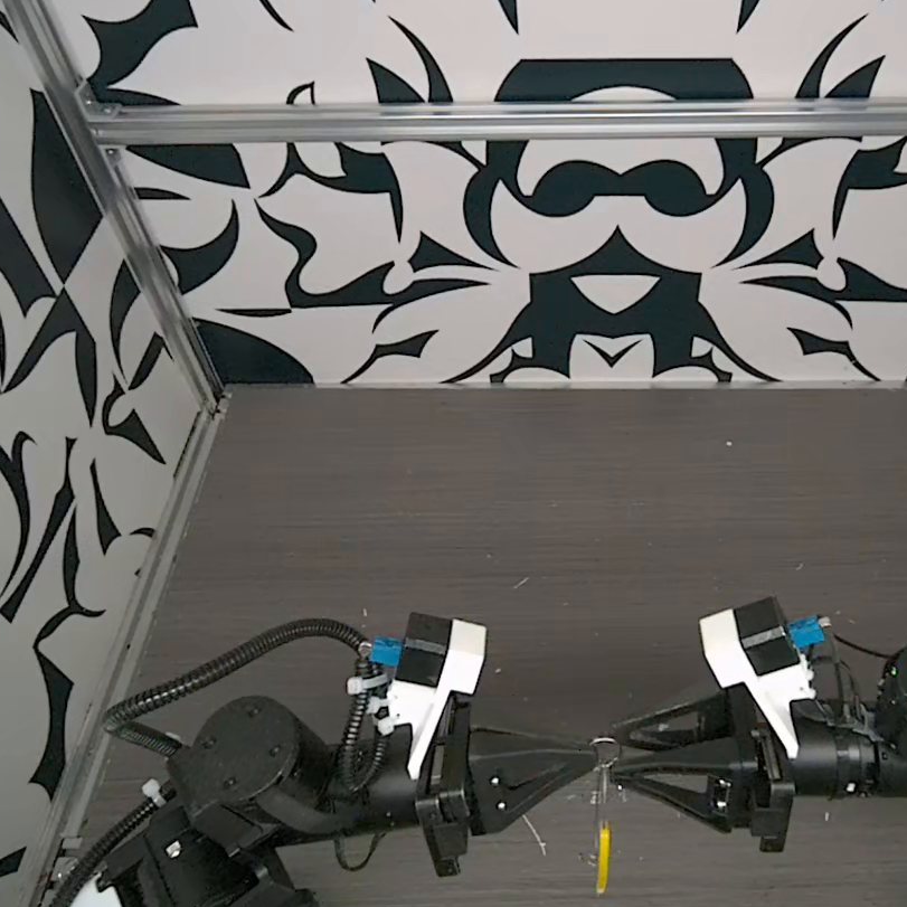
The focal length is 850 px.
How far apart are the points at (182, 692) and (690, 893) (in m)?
0.59
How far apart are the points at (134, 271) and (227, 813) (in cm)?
85.1
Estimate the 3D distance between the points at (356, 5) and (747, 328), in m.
0.64
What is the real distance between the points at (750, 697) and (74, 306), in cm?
87.4
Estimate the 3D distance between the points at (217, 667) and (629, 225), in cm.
81.7
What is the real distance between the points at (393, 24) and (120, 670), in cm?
79.3
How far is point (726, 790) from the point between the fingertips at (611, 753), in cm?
7.2
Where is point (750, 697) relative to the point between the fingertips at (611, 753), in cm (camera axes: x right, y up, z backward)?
7.5, 4.9, 5.5
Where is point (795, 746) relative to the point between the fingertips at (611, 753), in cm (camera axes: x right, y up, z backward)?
10.4, 1.6, 3.8
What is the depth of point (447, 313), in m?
1.18
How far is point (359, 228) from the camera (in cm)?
107.1
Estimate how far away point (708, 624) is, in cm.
47.7
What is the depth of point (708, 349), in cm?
122.8
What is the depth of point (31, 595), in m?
0.88
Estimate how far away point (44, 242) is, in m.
0.90
